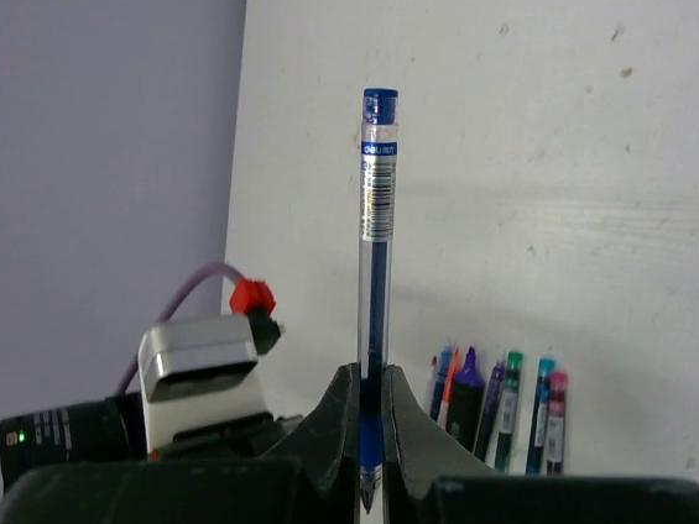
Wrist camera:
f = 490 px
Looking through the camera, the point at (132, 187) is about sixty-nine centimetres away.
In camera coordinates, the point at (458, 0) has a depth of forty-one centimetres.
Comparing how far the point at (328, 41) and the point at (90, 205) are from the camera, the farther is the point at (90, 205).
The point at (384, 53) is at a depth of forty-eight centimetres.
